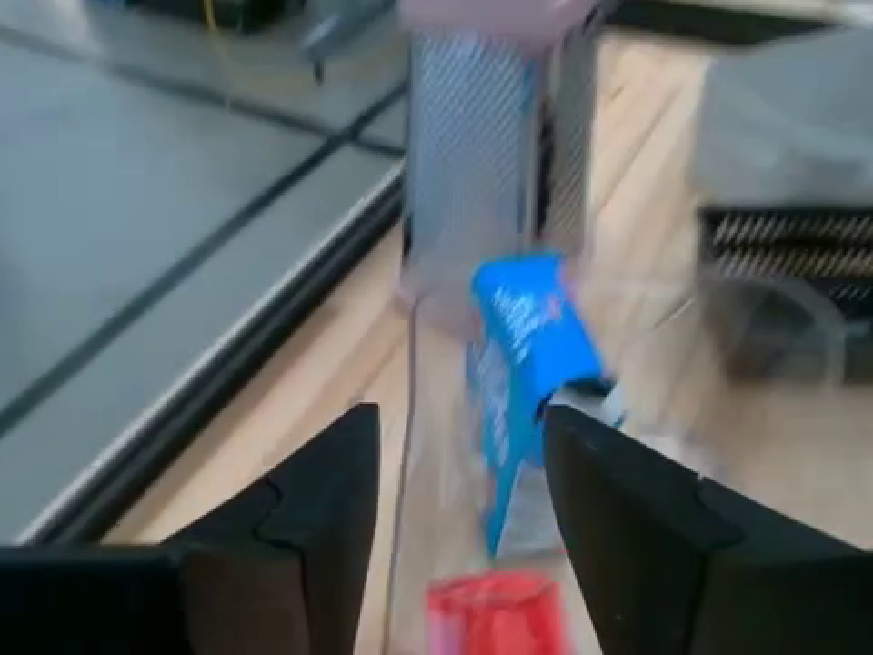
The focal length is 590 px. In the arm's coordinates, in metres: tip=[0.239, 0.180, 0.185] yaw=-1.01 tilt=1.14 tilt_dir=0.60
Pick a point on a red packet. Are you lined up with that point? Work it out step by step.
Red packet: pixel (493, 610)
Going straight down, the gripper lands at: (471, 590)
Gap right in the image ~ 0.006 m
Gap up in the image ~ -0.006 m
Image right, in the arm's axes = (cos(yaw), sin(yaw)) = (cos(-1.01), sin(-1.01)) = (0.532, -0.847)
Image up, in the arm's axes = (-sin(yaw), cos(yaw)) = (0.847, 0.532)
Move = gap right * image right + gap up * image up = 0.006 * (0.532, -0.847) + (-0.006) * (0.847, 0.532) = (-0.002, -0.008) m
Goal = tip + move = (0.239, 0.180) + (-0.002, -0.008) = (0.237, 0.172) m
Distance to move = sqrt((-0.002)**2 + (-0.008)**2) = 0.008 m
Lined up (within 0.02 m)? 0.008 < 0.02, so yes
